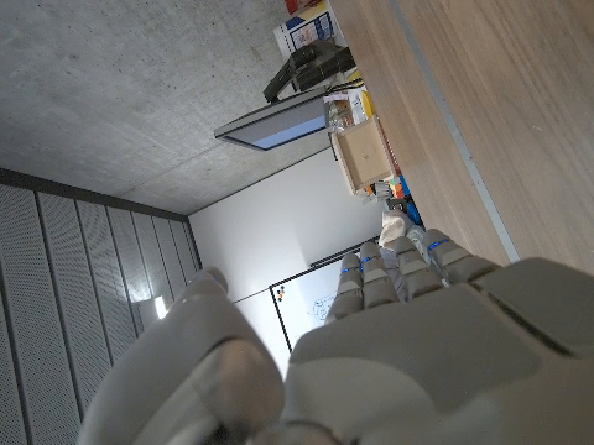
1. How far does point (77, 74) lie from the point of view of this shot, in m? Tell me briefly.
1.09 m, roughly.
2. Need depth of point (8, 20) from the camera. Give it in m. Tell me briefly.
Roughly 0.87 m from the viewpoint.
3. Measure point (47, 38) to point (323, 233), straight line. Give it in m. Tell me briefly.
My estimate is 1.92 m.
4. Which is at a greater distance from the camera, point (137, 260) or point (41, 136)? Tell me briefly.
Point (137, 260) is the more distant one.
